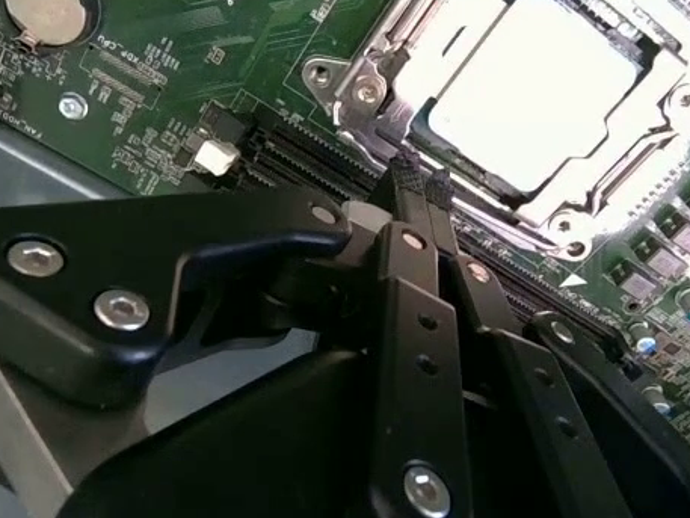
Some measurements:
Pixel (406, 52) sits 149 mm from the camera.
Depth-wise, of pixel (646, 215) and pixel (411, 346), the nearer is pixel (411, 346).
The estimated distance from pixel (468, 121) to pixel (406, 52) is 24 mm.
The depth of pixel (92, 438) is 69 mm.
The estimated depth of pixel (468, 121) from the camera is 155 mm.
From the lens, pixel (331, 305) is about 112 mm away.
